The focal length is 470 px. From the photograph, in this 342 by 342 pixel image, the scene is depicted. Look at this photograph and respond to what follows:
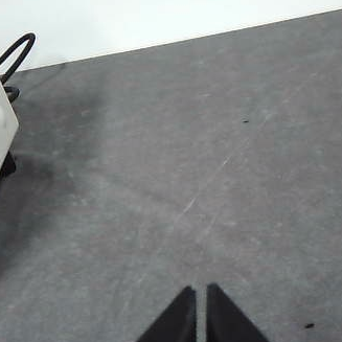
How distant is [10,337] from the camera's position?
27.8cm

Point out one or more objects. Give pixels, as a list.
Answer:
- black power cable (21, 57)

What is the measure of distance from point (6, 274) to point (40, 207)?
0.245 feet

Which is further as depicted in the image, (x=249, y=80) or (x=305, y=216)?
(x=249, y=80)

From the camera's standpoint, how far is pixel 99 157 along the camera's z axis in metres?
0.443

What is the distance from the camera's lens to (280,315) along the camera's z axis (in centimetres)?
25.1

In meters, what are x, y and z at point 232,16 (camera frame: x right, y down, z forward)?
(0.088, -0.220, 0.674)

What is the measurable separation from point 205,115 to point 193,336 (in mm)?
381

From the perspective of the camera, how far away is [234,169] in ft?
1.247

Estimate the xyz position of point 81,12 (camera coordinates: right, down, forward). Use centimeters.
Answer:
(-12.3, -21.7, 66.7)

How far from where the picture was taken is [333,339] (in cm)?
23.1

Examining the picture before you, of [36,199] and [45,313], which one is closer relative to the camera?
[45,313]

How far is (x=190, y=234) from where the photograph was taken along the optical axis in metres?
0.324

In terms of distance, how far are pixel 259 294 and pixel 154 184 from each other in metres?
0.149

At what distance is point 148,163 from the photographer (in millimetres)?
416

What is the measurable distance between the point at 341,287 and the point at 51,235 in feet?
0.684

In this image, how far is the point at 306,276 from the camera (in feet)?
0.886

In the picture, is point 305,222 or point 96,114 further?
point 96,114
